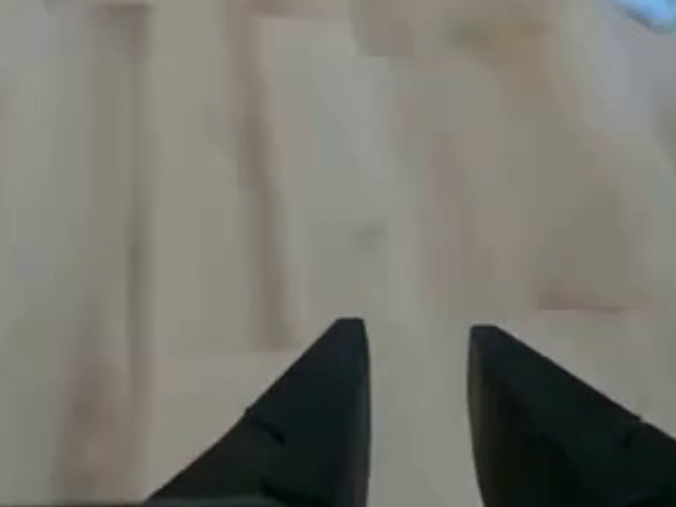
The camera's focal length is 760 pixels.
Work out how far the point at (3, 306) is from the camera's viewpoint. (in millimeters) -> I'd estimate 219 mm.
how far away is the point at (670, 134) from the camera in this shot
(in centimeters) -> Somewhere near 33.4 cm.
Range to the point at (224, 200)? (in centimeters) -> Roughly 25.8 cm from the viewpoint.
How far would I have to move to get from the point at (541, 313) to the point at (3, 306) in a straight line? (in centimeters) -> The distance is about 17.1 cm.
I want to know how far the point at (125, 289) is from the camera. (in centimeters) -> Around 23.1 cm.
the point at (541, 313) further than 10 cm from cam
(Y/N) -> Y
